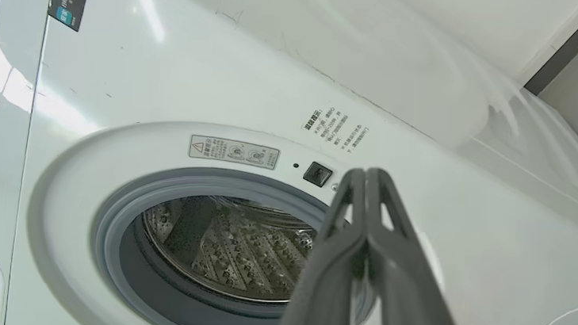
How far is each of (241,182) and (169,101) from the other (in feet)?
0.35

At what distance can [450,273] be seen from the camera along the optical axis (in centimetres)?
40.5

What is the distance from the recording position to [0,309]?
61.1cm

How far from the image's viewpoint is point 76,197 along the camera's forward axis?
0.46 m

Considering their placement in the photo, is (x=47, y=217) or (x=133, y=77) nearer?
(x=133, y=77)

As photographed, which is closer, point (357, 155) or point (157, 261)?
point (357, 155)

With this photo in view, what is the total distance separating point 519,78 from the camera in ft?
2.84

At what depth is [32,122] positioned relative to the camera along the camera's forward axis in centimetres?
39.0

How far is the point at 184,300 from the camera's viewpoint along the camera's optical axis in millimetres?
622

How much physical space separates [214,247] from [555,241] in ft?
2.06

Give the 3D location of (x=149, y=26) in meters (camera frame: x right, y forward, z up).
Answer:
(-0.102, 0.308, 0.101)

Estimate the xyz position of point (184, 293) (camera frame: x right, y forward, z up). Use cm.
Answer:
(-15.8, 63.6, -20.1)

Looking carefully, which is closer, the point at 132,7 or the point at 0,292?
the point at 132,7

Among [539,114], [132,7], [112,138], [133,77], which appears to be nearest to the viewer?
[132,7]

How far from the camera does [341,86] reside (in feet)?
1.01

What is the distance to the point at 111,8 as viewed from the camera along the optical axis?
0.31 m

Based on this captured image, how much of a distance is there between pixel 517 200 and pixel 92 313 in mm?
576

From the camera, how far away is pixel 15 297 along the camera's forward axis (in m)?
0.58

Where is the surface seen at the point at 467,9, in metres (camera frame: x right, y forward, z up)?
(0.396, 0.819, 0.345)

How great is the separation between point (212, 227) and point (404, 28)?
557 millimetres

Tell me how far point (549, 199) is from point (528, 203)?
0.138 ft

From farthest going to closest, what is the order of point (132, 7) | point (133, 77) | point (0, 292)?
1. point (0, 292)
2. point (133, 77)
3. point (132, 7)

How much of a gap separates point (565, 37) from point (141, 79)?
2.922ft
